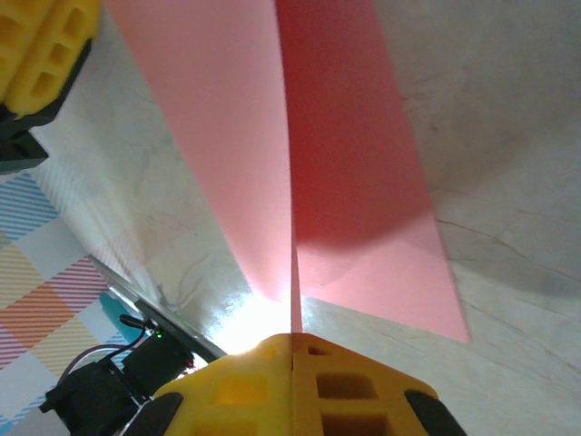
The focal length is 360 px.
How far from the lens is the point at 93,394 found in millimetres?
370

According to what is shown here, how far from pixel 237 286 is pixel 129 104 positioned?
0.353 ft

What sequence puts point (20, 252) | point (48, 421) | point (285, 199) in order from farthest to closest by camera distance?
point (20, 252) > point (48, 421) > point (285, 199)

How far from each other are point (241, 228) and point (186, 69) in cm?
6.7

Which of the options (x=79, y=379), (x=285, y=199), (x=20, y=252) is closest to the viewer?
(x=285, y=199)

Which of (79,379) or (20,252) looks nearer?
(79,379)

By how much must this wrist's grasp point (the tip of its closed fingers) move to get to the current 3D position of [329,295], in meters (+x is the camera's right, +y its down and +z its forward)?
(0.015, -0.006, 0.045)

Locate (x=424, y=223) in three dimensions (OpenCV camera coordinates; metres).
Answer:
(0.034, 0.001, 0.087)

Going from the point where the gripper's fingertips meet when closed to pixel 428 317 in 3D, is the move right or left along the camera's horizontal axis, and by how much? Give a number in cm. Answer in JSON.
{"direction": "right", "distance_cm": 4.1}

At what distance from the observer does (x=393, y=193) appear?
3.45 inches

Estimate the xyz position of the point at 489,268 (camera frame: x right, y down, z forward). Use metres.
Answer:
(0.047, 0.011, 0.081)

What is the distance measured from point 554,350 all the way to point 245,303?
154 millimetres

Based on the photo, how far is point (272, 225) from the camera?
135 mm

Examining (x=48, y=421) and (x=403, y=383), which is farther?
(x=48, y=421)

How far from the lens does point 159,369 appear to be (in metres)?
0.412

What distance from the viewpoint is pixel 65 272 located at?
0.632 meters

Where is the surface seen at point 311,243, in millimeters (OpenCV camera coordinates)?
(9, 9, 125)

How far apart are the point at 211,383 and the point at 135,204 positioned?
20.1 centimetres

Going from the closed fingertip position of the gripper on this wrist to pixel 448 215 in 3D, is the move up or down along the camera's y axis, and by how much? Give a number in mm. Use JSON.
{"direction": "up", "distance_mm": 36}

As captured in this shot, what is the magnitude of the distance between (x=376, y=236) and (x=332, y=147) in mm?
28

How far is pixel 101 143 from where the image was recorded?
0.216m

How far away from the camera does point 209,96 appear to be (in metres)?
0.115

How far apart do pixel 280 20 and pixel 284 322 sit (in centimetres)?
14.2

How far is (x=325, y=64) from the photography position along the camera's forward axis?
0.080m

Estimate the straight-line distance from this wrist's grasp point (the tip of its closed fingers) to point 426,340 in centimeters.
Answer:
4.8

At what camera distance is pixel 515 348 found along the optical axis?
0.090 metres

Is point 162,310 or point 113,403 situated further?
point 162,310
